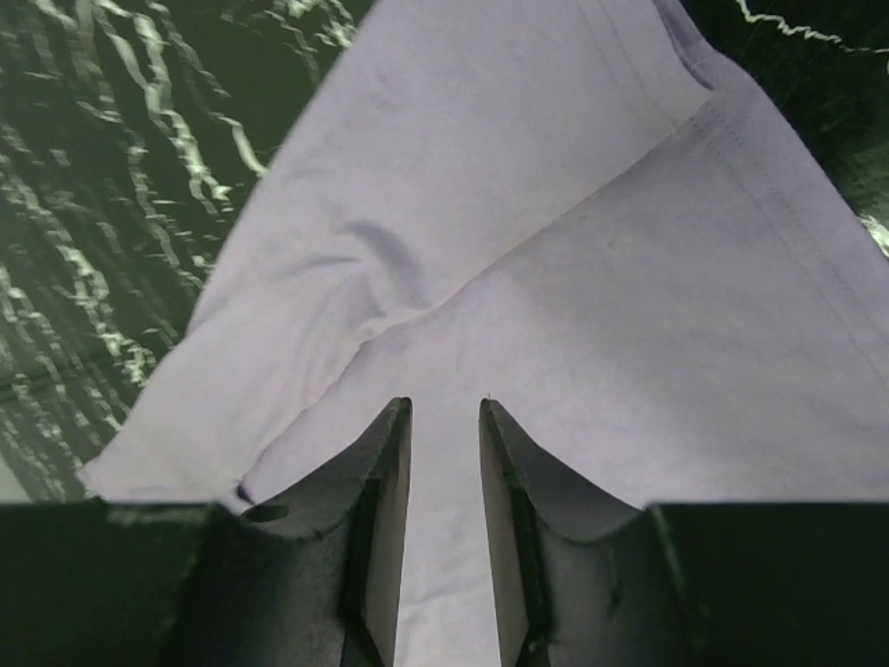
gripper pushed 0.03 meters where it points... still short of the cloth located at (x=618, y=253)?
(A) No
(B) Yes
(B) Yes
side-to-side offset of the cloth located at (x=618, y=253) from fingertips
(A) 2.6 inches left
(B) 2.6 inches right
(B) 2.6 inches right
